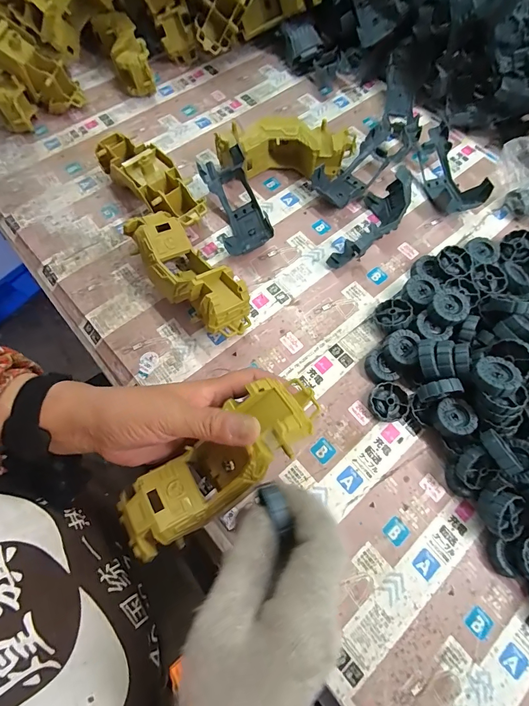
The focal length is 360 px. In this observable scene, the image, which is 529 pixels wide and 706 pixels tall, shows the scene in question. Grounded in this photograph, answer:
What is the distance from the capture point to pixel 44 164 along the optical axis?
49.2 cm

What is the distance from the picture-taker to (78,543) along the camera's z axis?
276 mm

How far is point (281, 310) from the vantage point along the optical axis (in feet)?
1.326

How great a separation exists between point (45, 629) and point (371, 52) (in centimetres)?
76.1

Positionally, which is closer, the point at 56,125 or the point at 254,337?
the point at 254,337

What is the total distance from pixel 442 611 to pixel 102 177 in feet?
2.043

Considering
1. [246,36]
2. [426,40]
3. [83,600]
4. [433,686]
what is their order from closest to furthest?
[83,600]
[433,686]
[426,40]
[246,36]

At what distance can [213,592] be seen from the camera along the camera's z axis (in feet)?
0.675

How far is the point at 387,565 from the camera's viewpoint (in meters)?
0.319

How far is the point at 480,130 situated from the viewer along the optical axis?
0.524 metres

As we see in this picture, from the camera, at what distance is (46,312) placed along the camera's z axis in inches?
47.41

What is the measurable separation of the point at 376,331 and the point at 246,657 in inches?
12.16

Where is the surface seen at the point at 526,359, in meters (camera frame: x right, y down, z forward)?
(0.243, 0.006, 0.329)

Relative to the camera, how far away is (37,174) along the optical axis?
19.05 inches

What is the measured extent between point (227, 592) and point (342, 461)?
0.177 m

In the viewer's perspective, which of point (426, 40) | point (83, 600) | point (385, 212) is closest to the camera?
point (83, 600)

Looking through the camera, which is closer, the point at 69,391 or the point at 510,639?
the point at 69,391

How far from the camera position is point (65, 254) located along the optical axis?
0.431m

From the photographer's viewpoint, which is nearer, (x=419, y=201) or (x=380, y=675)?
(x=380, y=675)

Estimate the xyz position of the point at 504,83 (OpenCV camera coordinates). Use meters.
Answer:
(0.303, -0.341, 0.449)

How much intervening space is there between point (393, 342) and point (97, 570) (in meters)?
0.328

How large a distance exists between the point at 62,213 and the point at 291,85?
1.326 feet

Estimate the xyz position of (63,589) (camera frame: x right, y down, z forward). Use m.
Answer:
(-0.140, 0.164, 0.247)
